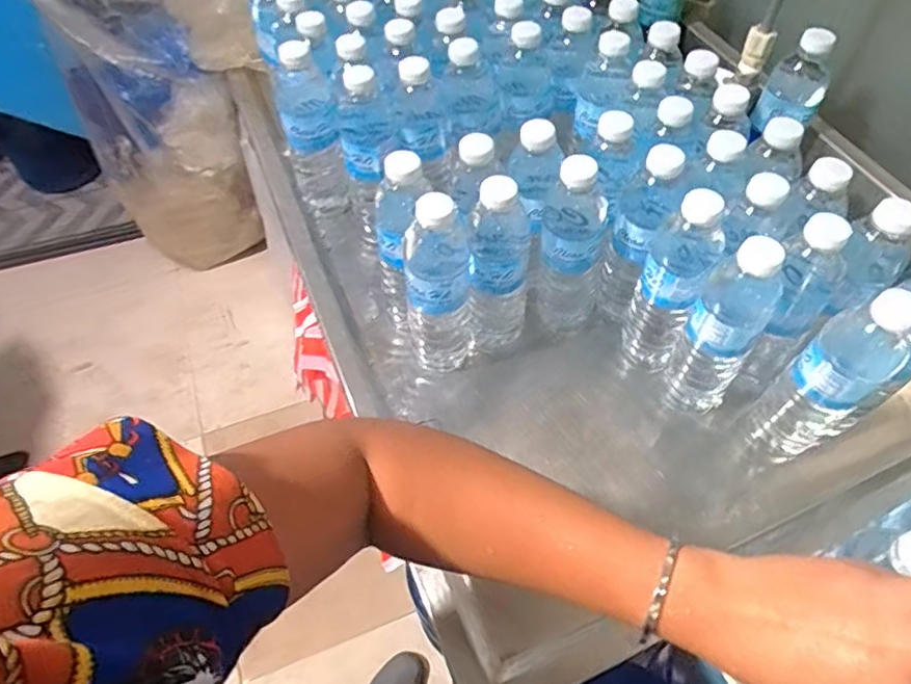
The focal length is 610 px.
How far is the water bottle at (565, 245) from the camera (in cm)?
60.0
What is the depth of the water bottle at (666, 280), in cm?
56.9
